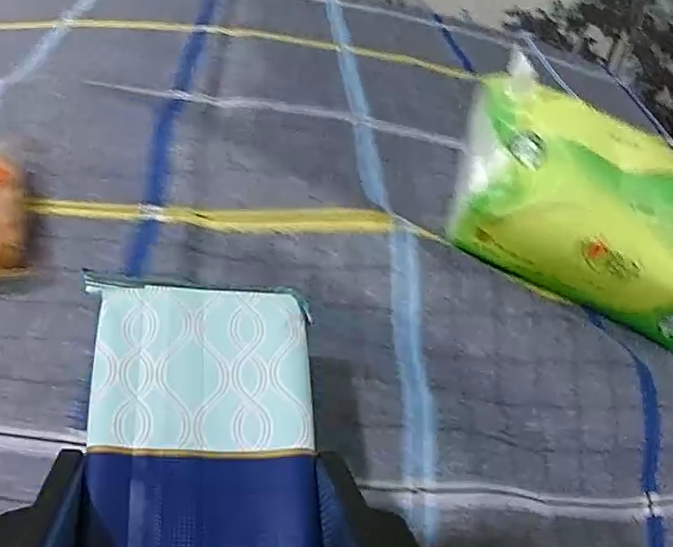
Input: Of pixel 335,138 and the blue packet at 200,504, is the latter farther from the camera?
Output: nope
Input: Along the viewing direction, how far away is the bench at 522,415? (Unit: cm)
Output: approximately 18.7cm
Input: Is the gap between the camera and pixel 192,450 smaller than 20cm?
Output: yep
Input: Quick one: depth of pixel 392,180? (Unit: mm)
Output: approximately 269mm
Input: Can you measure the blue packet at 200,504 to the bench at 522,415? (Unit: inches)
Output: approximately 5.1in
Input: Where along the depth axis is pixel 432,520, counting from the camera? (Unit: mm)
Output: approximately 153mm
